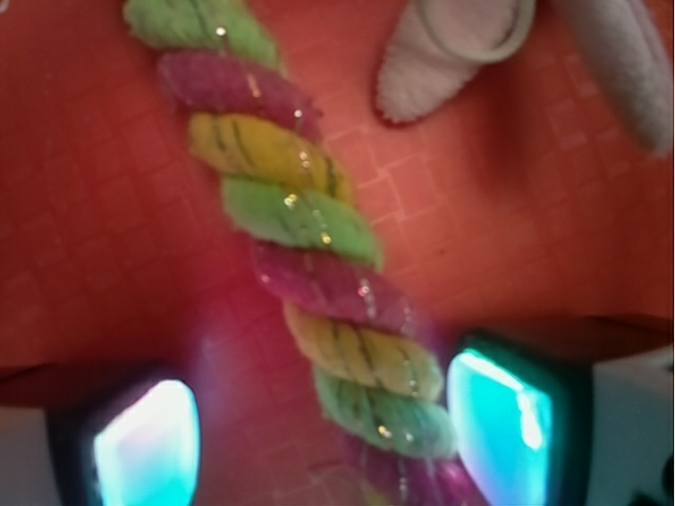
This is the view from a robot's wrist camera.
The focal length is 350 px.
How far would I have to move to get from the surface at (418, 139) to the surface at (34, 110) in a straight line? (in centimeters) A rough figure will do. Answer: 8
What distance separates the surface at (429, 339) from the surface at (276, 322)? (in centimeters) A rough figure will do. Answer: 3
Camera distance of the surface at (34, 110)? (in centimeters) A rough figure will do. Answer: 7
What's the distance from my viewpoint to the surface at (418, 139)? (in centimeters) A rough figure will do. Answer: 7
